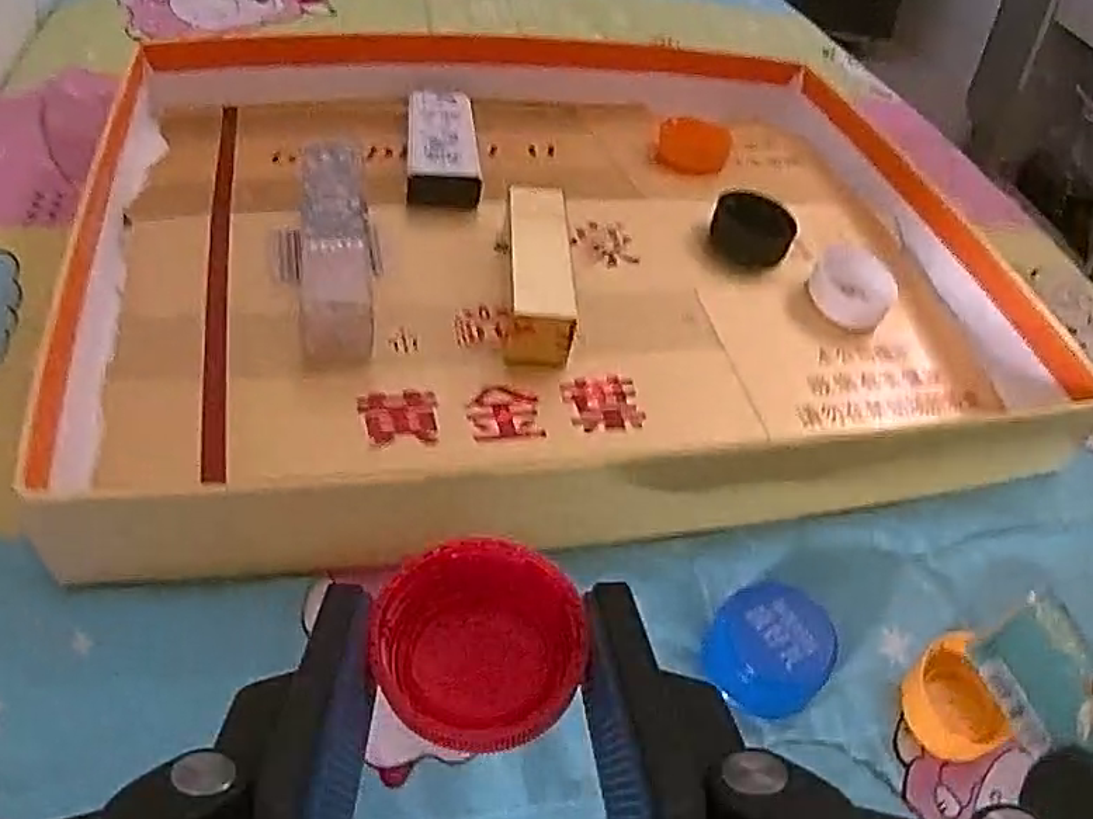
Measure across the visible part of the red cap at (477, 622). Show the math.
Real size ≈ 3.1 cm
Endpoints: (477, 540), (477, 752)
Size in the image = 752 − 540 = 212 px
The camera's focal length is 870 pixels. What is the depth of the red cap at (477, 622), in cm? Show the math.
Depth = focal length × real size ÷ size in the image = 870 × 3.1 ÷ 212 = 12.7 cm
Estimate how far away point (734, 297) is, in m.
0.28
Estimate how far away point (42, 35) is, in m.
0.40
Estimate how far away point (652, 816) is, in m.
0.07
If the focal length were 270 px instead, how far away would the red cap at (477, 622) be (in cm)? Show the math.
Depth = focal length × real size ÷ size in the image = 270 × 3.1 ÷ 212 = 3.9 cm
